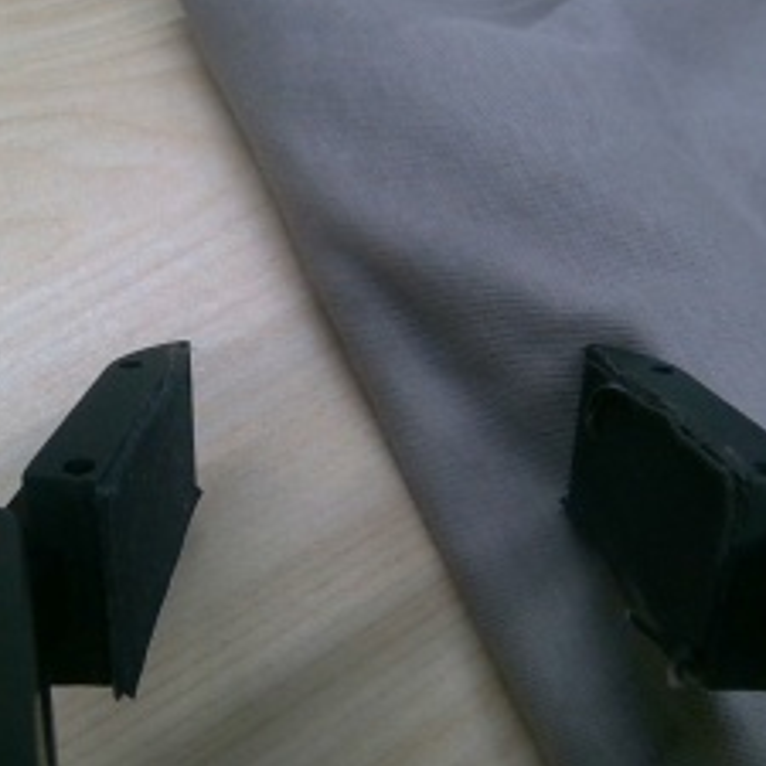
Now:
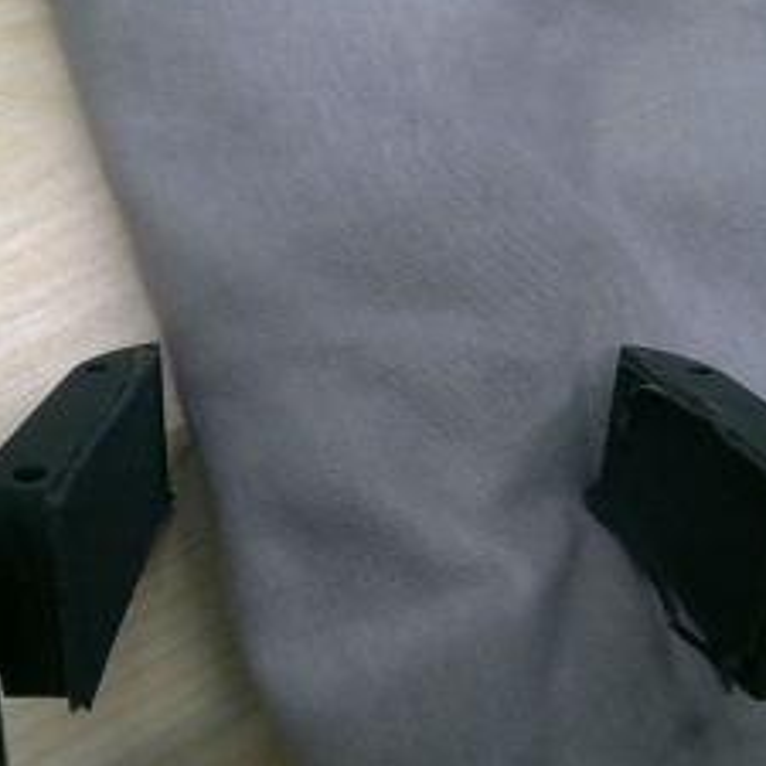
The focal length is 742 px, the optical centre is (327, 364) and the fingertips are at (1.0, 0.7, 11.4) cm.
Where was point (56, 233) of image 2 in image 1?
[220, 255]
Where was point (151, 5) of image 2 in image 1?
[339, 49]
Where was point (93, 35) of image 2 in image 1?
[281, 77]
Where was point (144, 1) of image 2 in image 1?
[331, 46]
